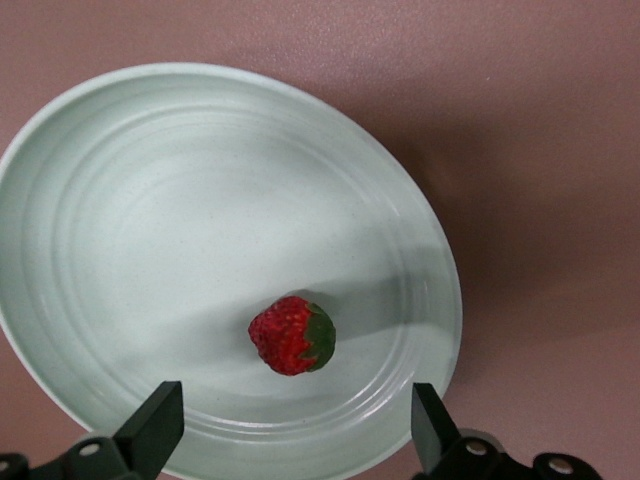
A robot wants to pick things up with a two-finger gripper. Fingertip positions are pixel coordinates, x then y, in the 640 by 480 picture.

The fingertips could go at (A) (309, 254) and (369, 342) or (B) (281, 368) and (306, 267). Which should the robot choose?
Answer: B

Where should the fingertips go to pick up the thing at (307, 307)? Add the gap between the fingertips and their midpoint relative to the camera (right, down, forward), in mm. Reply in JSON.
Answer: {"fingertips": [[252, 370], [351, 276]], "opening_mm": 69, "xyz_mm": [-11, 37, 173]}

